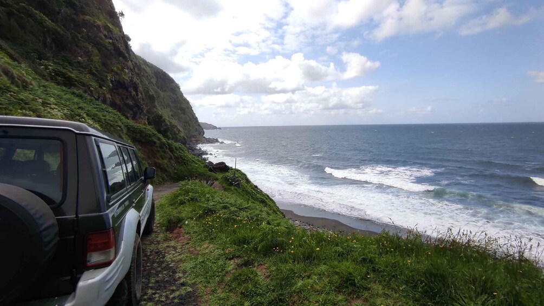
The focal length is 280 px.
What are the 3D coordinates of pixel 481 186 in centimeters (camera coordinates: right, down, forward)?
(2077, 327, 2766)

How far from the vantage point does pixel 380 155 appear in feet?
172

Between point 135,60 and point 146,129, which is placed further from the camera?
point 135,60

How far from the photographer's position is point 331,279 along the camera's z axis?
3.75m

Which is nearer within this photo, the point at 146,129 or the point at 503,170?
the point at 146,129

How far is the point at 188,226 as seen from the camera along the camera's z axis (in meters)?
6.53

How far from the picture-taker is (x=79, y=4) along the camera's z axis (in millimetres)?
20953

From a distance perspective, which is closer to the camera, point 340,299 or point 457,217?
point 340,299

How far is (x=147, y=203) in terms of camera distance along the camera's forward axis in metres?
5.51

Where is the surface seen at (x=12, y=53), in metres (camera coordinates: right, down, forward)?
(-12.94, -4.95, 13.96)

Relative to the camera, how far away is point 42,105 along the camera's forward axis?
33.8ft

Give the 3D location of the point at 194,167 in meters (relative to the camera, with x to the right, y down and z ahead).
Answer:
(-4.94, 0.94, 17.88)

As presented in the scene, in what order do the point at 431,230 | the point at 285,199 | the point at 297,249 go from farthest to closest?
the point at 285,199, the point at 431,230, the point at 297,249

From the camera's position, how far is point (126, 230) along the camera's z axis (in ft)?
9.89

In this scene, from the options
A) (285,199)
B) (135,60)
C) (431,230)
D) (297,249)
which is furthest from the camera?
(135,60)

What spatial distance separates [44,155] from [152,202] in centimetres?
427

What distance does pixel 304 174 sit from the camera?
3519cm

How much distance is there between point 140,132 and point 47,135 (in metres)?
15.4

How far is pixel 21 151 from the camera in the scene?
7.73 feet

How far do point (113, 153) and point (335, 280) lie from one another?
328cm

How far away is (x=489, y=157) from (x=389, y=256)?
55.7 m

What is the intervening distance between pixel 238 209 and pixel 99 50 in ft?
64.1

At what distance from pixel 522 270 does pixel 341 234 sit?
286 cm
